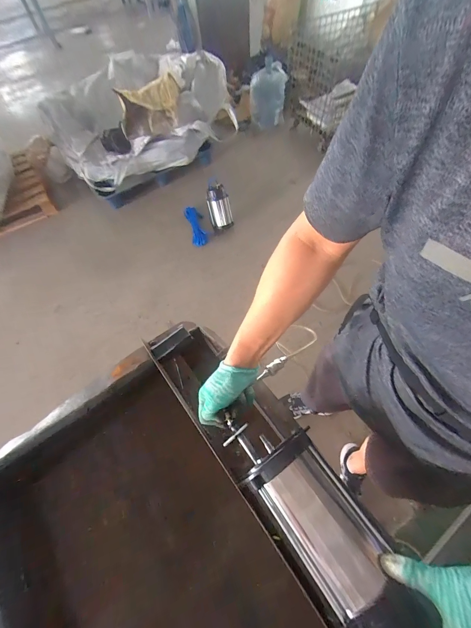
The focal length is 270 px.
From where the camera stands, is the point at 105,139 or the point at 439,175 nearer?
the point at 439,175

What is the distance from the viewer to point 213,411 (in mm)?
443

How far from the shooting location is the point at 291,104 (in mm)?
2097

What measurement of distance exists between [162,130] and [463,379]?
1.85 meters

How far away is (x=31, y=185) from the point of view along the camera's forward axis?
1.89 meters

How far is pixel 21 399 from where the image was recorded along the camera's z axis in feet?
4.54

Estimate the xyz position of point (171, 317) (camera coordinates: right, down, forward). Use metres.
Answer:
(-0.361, 0.018, 1.538)

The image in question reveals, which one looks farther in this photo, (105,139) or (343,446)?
(105,139)

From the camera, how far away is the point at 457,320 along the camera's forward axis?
0.24 meters

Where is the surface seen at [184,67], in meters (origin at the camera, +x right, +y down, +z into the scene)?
(-0.342, -1.658, 1.824)

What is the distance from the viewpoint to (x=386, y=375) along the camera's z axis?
0.38m

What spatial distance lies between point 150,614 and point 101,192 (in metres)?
2.00

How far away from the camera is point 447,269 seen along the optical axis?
0.22 meters

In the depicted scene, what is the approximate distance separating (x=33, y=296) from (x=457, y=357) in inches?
78.66

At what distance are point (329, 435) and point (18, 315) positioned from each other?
6.049 ft

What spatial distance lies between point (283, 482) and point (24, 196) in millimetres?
2346

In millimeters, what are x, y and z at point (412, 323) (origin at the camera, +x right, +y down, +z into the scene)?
(186, 10, 285)

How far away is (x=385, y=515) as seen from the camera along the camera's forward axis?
1.08 m

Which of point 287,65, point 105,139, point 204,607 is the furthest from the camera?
point 287,65

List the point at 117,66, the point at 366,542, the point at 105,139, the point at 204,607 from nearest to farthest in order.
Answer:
the point at 366,542 < the point at 204,607 < the point at 105,139 < the point at 117,66

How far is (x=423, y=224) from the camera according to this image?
0.22 meters
